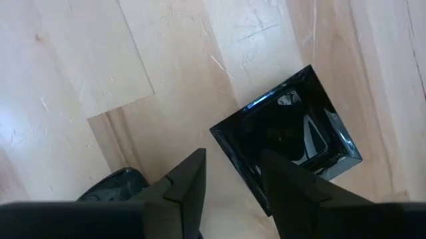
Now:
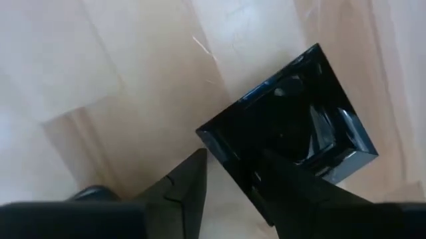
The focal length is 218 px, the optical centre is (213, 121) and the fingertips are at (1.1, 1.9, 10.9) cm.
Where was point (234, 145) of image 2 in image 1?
[240, 144]
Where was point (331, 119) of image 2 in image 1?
[323, 127]
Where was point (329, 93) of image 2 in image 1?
[319, 105]
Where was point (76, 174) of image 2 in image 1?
[109, 160]
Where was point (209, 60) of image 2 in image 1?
[223, 74]
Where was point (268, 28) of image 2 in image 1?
[272, 51]
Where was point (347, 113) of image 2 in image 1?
[335, 122]
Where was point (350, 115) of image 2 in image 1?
[338, 124]
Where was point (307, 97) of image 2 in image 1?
[301, 108]
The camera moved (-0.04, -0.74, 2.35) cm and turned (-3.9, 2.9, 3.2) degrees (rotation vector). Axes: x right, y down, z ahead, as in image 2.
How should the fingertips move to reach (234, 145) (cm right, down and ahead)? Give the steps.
Same point in image 1: (240, 144)
Lens distortion: small
Corrected for the turn = (240, 144) rotated by (3.9, -2.9, -3.2) degrees = (230, 128)
Disparity in y = 128 - 145 = -17 px
Pixels from centre = 128 - 121 = 7 px
Depth = (focal length · move down - pixels from centre · move ahead) / disparity = (218 · (-0.74) - 7 · 2.35) / (-17) = (-161.32 - 16.45) / (-17) = -177.77 / (-17) = 10.5 cm
Right of the camera = (x - centre x) · depth / focal length = (234 - 213) · 10.5 / 218 = 1.0 cm
Down from the camera = (y - centre y) · depth / focal length = (145 - 121) · 10.5 / 218 = 1.2 cm
From the fingertips = (right, down, depth) - fingertips = (1.0, 1.2, 10.5) - (1.1, 1.9, 10.9) = (-0.1, -0.7, -0.4) cm
Would closing now pinch that exact spot? yes
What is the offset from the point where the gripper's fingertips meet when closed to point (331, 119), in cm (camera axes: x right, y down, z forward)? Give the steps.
Same point in image 1: (323, 127)
Lens distortion: small
Corrected for the turn = (323, 127) rotated by (3.9, -2.9, -3.2) degrees = (309, 106)
Disparity in x = 309 - 331 = -22 px
Pixels from centre = 309 - 213 = 96 px
Depth = (focal length · move right - pixels from centre · move ahead) / disparity = (218 · (-0.04) - 96 · 2.35) / (-22) = (-8.72 - 225.6) / (-22) = -234.32 / (-22) = 10.7 cm
Right of the camera = (x - centre x) · depth / focal length = (331 - 213) · 10.7 / 218 = 5.8 cm
Down from the camera = (y - centre y) · depth / focal length = (119 - 121) · 10.7 / 218 = -0.1 cm
From the fingertips = (right, down, depth) - fingertips = (5.8, -0.1, 10.7) - (1.1, 1.9, 10.9) = (4.7, -2.0, -0.2) cm
Would closing now pinch that exact spot? no
